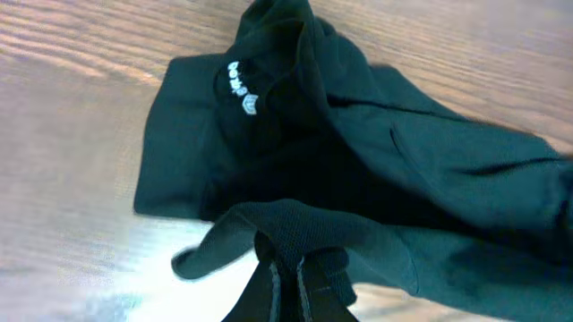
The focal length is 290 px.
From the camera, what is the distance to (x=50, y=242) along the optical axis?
255mm

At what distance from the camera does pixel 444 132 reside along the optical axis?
0.313m

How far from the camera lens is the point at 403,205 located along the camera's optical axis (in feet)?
0.999

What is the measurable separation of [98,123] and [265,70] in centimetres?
16.5

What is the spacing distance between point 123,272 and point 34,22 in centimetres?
24.7

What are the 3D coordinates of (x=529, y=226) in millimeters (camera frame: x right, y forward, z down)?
(266, 319, 72)

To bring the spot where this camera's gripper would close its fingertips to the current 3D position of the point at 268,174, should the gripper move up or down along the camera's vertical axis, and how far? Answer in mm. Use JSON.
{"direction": "up", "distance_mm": 21}

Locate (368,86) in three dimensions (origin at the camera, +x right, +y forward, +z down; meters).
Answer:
(0.081, 0.297, -0.077)

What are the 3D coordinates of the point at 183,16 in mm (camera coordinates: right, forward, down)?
(-108, 293, -148)

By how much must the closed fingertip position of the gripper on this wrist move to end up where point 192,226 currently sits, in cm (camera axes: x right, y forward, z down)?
(-9.1, 18.1, 2.8)

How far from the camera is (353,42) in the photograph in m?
0.319

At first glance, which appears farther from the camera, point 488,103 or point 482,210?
point 488,103

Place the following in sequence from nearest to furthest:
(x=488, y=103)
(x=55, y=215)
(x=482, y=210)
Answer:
(x=55, y=215), (x=482, y=210), (x=488, y=103)

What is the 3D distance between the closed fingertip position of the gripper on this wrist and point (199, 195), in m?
0.197

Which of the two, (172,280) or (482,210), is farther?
(482,210)

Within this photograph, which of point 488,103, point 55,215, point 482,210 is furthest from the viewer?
point 488,103

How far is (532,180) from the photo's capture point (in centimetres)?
31.8

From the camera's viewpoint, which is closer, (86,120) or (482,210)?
(86,120)

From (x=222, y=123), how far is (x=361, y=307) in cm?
23.1

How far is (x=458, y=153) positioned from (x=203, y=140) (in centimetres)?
26.9

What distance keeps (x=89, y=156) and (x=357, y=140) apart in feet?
0.837

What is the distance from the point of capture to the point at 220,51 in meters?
0.296

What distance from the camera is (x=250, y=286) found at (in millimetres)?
69

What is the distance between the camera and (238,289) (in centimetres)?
27.8

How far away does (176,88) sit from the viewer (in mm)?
281

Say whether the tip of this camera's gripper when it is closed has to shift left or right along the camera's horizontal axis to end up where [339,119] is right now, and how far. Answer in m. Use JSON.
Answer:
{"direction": "right", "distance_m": 0.051}

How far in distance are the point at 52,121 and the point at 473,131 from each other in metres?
0.425
